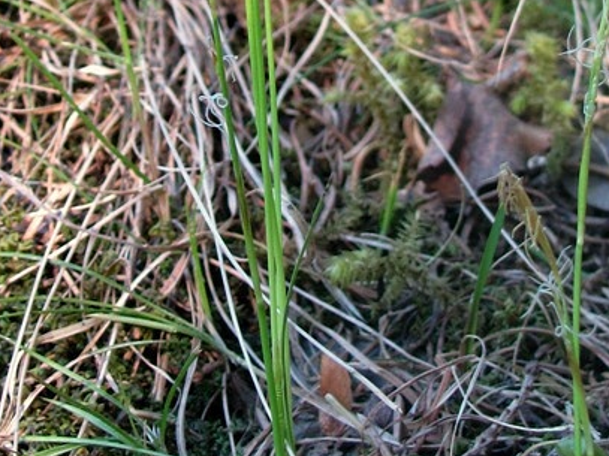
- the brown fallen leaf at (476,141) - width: 3.2 cm.
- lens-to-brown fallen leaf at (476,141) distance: 41.7 cm.
